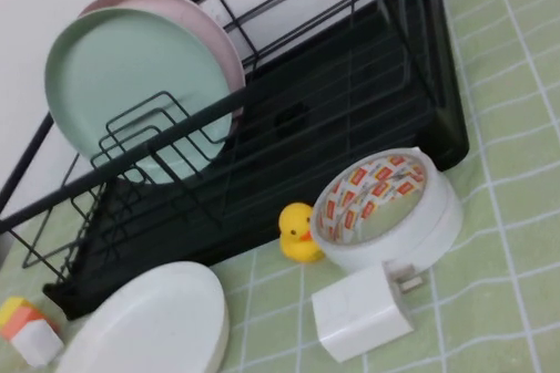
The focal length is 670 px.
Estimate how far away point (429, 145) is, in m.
0.475
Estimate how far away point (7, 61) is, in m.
0.808
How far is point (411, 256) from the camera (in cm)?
42.6
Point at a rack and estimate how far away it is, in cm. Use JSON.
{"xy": [360, 84], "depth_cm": 57.2}
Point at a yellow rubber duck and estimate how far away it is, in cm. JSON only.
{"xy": [299, 247], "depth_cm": 49.7}
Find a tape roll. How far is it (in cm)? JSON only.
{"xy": [390, 209], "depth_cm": 48.4}
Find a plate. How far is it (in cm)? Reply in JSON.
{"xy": [139, 366], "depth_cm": 54.8}
